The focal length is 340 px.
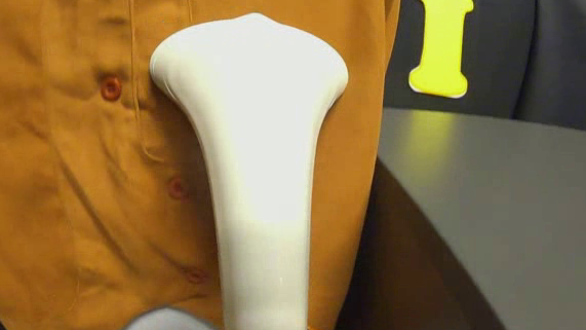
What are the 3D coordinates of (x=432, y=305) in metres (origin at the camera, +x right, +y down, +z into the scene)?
(0.066, 0.072, 0.132)

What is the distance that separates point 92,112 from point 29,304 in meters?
0.190

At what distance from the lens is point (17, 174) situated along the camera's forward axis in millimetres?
168

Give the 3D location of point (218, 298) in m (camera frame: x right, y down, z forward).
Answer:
(-0.054, 0.111, 0.222)

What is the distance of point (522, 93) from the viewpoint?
0.766m

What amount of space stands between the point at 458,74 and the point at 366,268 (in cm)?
66.1

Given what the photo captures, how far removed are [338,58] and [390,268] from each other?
5.54 inches

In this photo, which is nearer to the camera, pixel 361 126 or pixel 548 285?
pixel 548 285

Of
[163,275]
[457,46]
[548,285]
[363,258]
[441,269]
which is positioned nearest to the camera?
[548,285]

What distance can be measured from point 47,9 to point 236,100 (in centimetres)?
15.0

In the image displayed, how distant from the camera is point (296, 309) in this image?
0.376 ft

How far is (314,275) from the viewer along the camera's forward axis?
223 mm

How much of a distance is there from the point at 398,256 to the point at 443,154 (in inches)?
3.90

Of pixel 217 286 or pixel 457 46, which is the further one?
pixel 457 46

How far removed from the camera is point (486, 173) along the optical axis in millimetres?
202

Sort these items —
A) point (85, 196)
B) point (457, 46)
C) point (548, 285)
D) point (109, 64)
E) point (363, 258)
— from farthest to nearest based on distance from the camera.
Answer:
point (457, 46)
point (363, 258)
point (85, 196)
point (109, 64)
point (548, 285)

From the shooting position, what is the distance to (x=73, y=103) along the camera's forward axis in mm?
169

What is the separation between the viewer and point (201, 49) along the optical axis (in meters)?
0.146

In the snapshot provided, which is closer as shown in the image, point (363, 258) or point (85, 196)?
point (85, 196)

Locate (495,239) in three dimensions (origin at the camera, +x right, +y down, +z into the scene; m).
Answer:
(0.094, 0.036, 0.131)

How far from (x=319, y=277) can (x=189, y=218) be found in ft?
0.335

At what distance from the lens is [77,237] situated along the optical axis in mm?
191

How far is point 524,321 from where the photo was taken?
8.2cm
